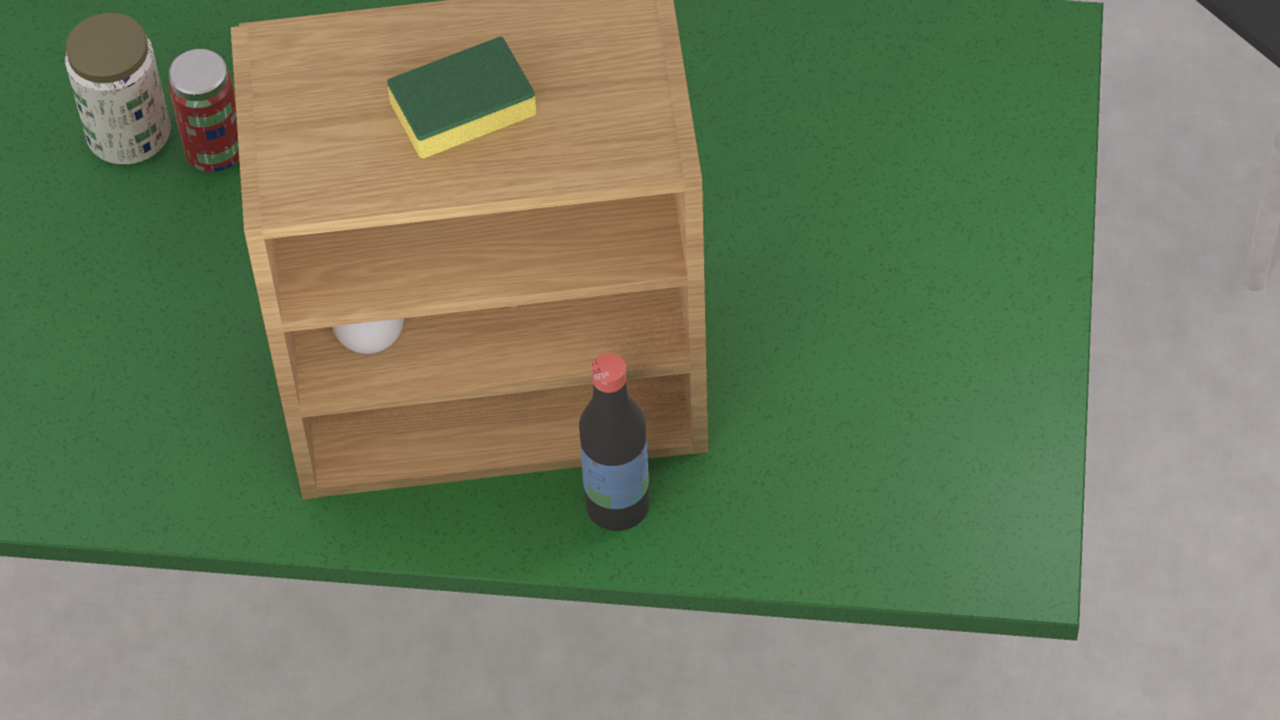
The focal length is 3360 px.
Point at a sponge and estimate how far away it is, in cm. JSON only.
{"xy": [461, 97], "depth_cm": 281.8}
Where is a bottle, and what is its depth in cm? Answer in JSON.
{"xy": [613, 450], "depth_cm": 300.0}
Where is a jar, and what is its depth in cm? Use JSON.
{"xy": [117, 88], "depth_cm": 326.1}
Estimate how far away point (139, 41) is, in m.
3.27
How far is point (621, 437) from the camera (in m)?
2.99
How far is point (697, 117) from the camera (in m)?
3.38
